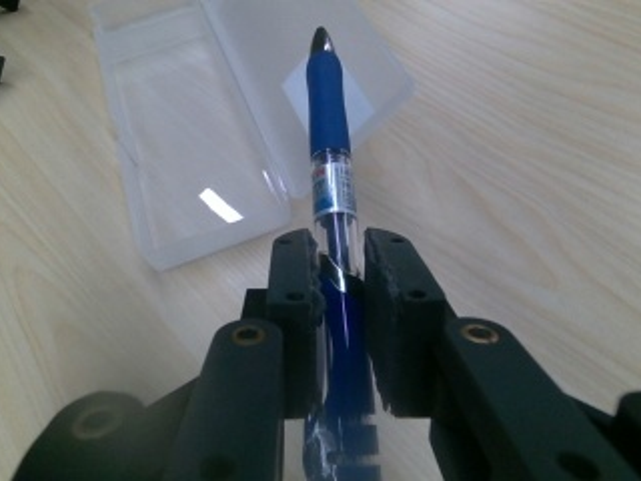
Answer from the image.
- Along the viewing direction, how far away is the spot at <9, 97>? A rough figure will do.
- 27 centimetres
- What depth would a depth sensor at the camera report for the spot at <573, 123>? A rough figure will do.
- 24 centimetres
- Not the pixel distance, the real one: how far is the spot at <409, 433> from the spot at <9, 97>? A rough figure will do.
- 31 centimetres
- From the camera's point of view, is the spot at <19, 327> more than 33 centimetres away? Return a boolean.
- false
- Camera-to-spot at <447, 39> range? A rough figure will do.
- 28 centimetres
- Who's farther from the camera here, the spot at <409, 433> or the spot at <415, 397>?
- the spot at <409, 433>
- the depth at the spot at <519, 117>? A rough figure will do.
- 25 centimetres
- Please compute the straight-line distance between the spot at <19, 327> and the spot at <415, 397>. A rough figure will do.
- 20 centimetres
